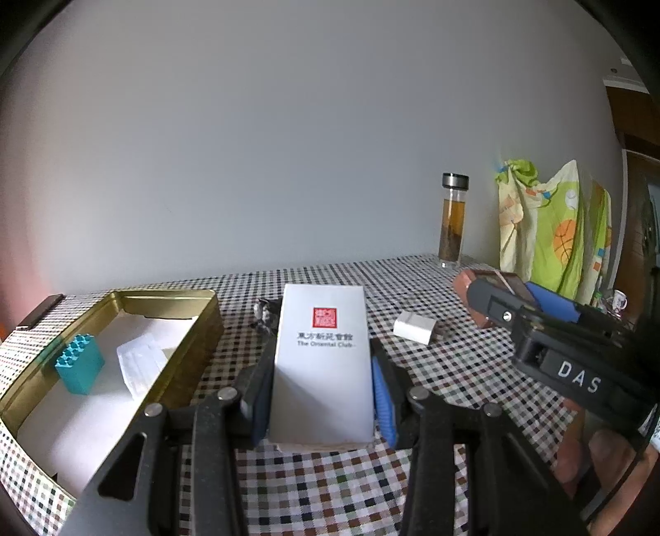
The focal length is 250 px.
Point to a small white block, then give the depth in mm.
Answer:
(414, 327), 261 mm

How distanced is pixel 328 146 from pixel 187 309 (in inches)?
14.61

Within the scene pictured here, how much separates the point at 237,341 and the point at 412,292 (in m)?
0.27

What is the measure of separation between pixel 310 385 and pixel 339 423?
1.9cm

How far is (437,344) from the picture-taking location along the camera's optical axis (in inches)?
10.28

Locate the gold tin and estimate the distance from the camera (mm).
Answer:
(123, 295), 280 mm

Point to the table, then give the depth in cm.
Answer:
(453, 371), 21.7 cm

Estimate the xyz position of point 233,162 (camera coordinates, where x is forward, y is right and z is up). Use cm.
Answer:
(40.6, -16.6, 21.9)

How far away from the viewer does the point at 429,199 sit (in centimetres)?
51.9

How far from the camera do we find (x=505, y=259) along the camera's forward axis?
0.54m

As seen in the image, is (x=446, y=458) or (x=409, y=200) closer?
(x=446, y=458)

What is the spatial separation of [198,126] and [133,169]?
151 millimetres

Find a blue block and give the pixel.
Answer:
[81, 364]

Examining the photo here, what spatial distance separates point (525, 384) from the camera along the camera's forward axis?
0.18 meters

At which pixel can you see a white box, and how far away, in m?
(324, 363), 0.100 m

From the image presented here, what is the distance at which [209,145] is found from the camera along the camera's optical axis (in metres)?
0.38

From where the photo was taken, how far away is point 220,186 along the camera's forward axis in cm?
41.5

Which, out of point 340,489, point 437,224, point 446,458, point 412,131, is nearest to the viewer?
point 446,458

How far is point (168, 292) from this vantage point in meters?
0.28

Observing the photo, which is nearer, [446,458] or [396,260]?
[446,458]

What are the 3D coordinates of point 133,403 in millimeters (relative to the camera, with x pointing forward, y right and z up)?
(160, -173, -110)

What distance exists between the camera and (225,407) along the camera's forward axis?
2.71 inches
